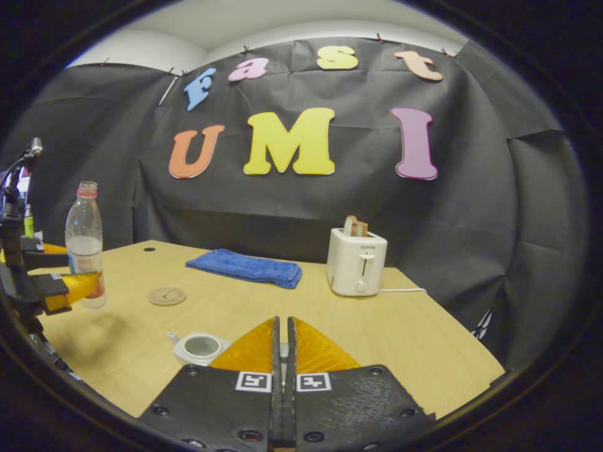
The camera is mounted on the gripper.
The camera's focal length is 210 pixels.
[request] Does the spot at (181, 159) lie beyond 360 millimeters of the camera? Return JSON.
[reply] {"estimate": true}
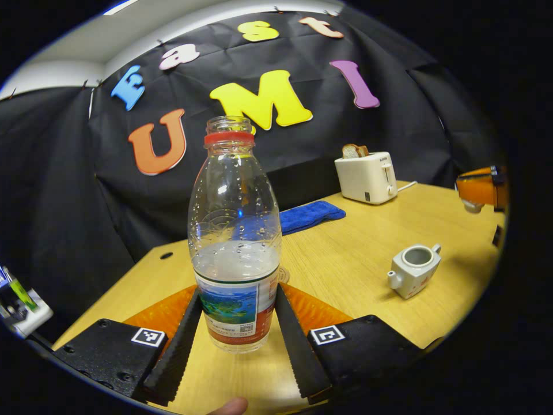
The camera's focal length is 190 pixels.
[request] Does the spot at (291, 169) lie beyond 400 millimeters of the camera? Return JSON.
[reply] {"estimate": true}
